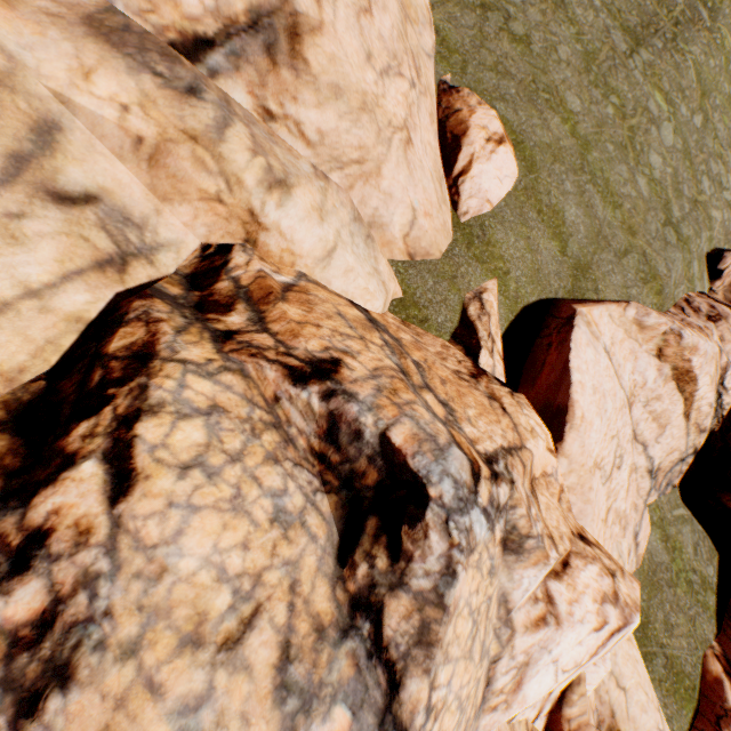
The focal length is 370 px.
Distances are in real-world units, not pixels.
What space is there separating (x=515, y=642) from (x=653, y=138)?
57.5 ft

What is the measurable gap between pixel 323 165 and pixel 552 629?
8.04 m

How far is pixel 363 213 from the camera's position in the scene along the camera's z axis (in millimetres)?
7508

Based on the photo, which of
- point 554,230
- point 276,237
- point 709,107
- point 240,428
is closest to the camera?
point 240,428

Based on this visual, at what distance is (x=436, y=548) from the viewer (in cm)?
339

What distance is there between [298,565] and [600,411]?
8.19 meters

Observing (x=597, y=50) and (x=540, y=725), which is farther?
(x=597, y=50)

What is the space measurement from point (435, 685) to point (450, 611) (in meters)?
0.52

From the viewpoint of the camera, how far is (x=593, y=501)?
8.30m

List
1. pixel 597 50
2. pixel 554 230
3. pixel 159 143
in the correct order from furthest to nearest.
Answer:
pixel 597 50 → pixel 554 230 → pixel 159 143

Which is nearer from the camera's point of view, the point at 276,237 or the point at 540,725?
the point at 276,237

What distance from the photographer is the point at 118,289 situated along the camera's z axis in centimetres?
404

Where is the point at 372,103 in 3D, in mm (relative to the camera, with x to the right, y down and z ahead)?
(146, -5146, 7176)

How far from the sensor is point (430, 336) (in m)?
7.44

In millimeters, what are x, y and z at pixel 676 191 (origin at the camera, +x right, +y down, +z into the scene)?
(11622, -6504, 13648)

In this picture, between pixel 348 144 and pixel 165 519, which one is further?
pixel 348 144

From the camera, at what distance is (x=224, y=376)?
3.33 meters

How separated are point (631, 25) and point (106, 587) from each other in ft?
74.1

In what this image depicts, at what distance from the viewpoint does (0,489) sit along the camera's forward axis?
2.39 m

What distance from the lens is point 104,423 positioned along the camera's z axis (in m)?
2.73

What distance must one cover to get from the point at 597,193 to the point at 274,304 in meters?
12.0

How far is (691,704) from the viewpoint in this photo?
31.9 ft

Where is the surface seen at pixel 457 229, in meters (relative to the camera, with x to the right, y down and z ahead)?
(2.22, -3.30, 8.83)
